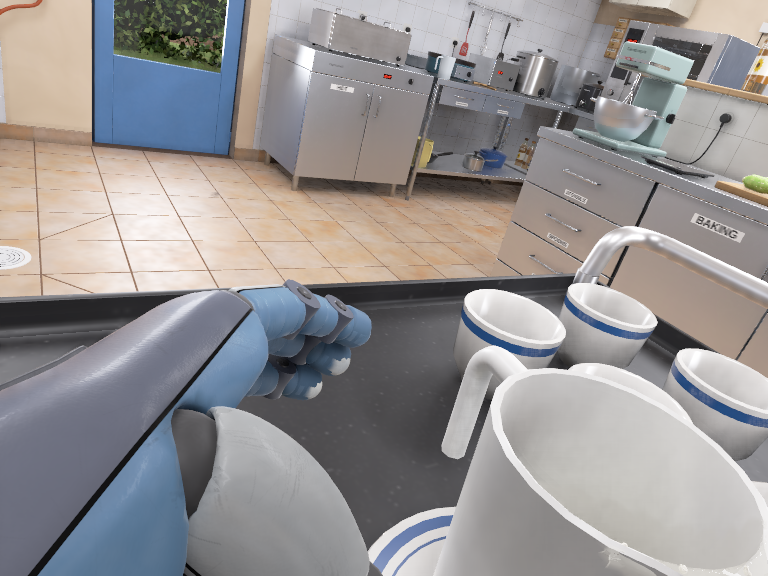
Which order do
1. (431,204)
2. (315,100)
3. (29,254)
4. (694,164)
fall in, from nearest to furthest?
(29,254) → (694,164) → (315,100) → (431,204)

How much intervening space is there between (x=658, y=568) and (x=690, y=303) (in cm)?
181.0

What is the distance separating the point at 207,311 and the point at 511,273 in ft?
7.528

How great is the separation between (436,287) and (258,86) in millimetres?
3579

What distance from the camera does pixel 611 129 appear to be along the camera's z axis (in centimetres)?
195.6

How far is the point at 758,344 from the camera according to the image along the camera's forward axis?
60.18 inches

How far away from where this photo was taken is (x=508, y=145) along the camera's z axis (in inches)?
200.27

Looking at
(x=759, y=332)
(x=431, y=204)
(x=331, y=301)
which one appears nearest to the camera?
(x=331, y=301)

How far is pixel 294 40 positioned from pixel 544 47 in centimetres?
247.9

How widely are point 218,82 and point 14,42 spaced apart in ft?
3.730

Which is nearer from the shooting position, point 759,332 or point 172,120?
point 759,332

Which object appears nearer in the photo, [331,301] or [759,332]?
[331,301]

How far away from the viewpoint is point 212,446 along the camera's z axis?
0.077 metres

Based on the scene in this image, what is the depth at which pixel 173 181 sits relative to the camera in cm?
310.8

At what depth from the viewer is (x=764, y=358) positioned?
1.517 metres

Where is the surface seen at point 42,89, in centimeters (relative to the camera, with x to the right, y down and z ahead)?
(-198.5, -115.4, 305.8)

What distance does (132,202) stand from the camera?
2.690m

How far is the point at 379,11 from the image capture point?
381.8 cm

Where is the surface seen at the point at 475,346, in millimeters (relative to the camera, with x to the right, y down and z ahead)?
(62, 40, 359)

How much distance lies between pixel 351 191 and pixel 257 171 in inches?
26.48

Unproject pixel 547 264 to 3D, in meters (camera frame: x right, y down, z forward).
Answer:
(0.669, -0.096, 2.152)

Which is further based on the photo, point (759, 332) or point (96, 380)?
point (759, 332)

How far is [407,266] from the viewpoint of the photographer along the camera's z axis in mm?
2802
